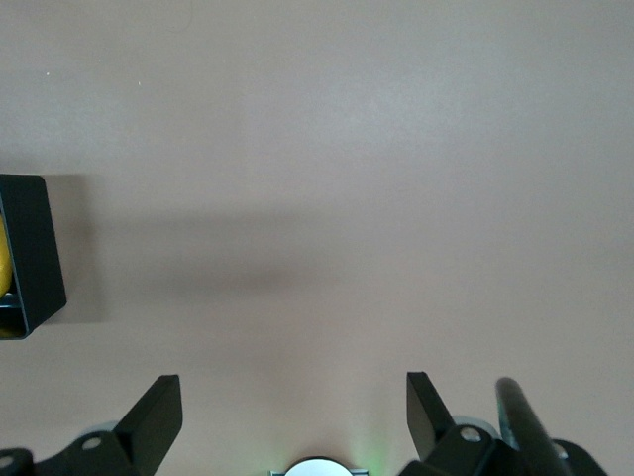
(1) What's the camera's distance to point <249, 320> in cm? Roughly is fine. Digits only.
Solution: 65
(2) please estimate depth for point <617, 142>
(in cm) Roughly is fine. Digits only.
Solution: 58
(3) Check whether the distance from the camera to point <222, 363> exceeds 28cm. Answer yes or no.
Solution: yes
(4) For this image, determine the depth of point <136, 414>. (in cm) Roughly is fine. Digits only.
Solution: 12
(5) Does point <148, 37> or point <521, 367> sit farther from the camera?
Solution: point <521, 367>
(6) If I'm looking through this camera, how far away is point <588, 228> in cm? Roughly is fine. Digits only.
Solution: 61
